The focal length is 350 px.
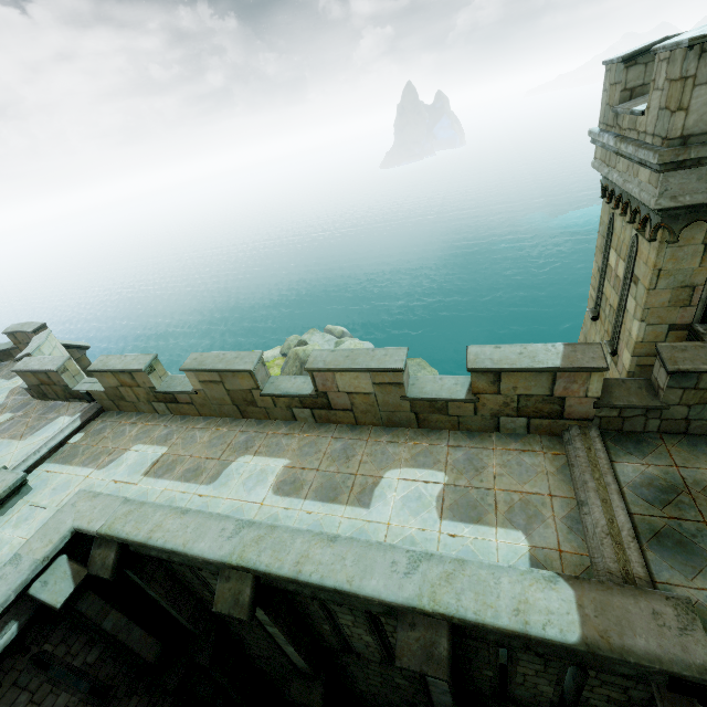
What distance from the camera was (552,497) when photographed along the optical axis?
6.25m

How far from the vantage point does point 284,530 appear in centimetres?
618

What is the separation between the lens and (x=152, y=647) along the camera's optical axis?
8.91m

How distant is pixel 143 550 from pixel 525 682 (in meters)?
7.57

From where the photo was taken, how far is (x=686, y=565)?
15.8 ft

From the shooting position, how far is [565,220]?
71000 mm

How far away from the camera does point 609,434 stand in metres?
6.77

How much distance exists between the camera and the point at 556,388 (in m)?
6.65

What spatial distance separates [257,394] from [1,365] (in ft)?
54.3

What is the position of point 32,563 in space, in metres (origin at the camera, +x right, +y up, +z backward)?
(-6.14, -4.03, -6.76)

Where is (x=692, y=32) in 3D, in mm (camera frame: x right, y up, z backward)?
(4531, 4294, -4730)

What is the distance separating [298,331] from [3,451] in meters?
54.0

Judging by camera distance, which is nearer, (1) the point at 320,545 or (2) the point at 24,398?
(1) the point at 320,545

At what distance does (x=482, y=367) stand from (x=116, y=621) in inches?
389

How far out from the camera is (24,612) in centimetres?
669

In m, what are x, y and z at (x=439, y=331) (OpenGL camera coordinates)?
(13.14, 3.31, -54.25)

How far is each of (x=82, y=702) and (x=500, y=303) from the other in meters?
66.5

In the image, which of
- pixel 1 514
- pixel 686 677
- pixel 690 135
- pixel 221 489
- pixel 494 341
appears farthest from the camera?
pixel 494 341

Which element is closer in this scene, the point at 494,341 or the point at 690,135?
the point at 690,135

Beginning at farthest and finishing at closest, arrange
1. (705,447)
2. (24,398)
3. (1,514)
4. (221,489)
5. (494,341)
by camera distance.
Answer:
(494,341)
(24,398)
(1,514)
(221,489)
(705,447)

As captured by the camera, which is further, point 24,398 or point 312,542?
point 24,398

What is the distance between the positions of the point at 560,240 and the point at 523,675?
8023 centimetres

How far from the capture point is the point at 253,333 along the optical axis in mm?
70938
